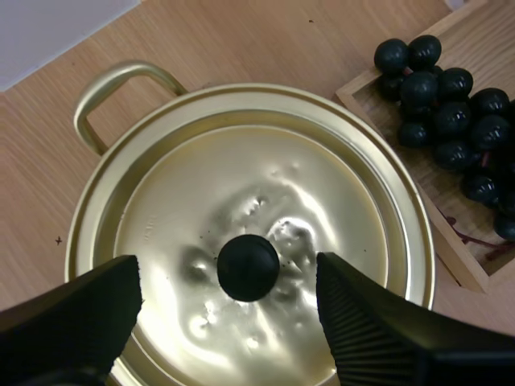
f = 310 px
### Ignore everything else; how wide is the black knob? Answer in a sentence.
That'd be about 1 inch.

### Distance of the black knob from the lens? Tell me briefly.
About 5 inches from the camera.

